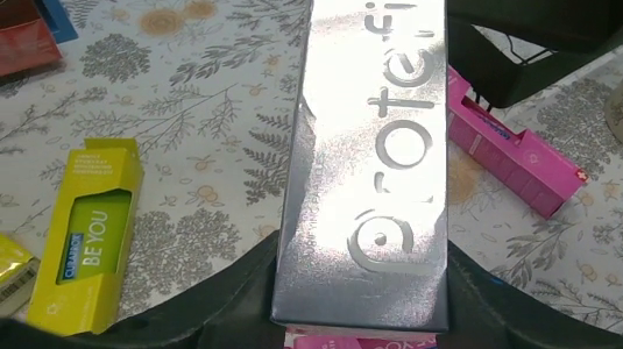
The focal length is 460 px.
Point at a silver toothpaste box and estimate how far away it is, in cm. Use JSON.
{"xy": [363, 241], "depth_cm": 11.4}
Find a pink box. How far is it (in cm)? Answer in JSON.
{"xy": [544, 178], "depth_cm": 35.4}
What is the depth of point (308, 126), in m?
0.126
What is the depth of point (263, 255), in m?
0.119
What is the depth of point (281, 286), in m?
0.110
